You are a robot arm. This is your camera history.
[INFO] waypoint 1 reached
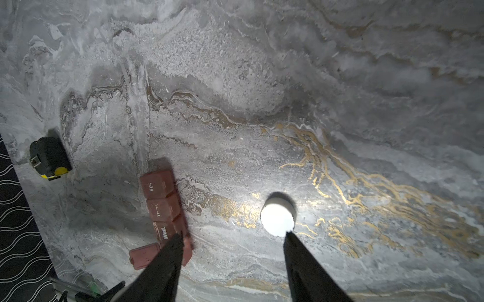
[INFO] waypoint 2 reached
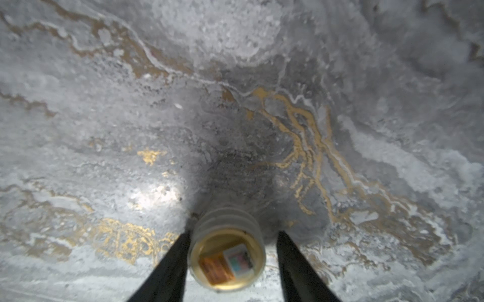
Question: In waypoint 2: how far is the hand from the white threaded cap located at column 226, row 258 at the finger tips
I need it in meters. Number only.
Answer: 0.011

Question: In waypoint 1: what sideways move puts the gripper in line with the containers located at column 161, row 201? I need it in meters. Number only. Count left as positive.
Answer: +0.085

